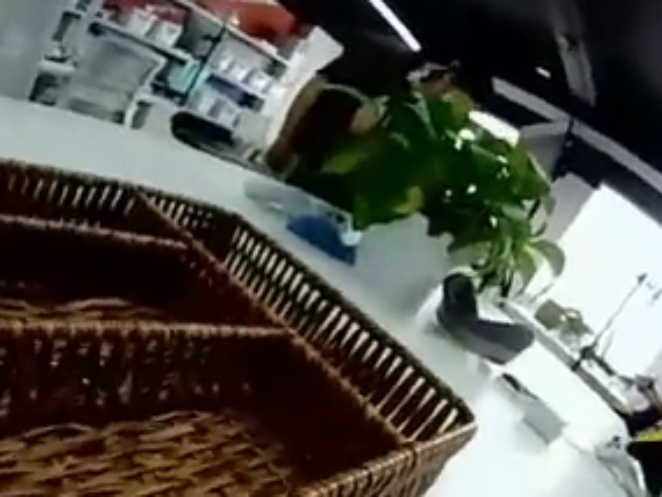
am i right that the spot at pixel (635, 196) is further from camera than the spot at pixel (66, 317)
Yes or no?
Yes
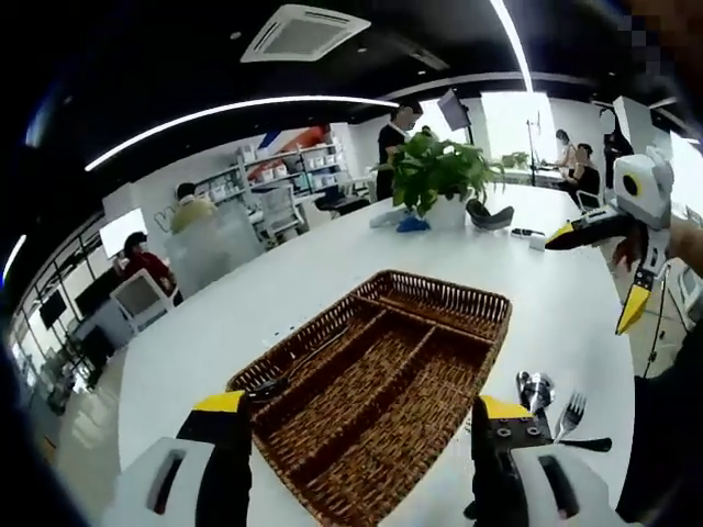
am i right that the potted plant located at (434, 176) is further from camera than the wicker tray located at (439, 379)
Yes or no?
Yes
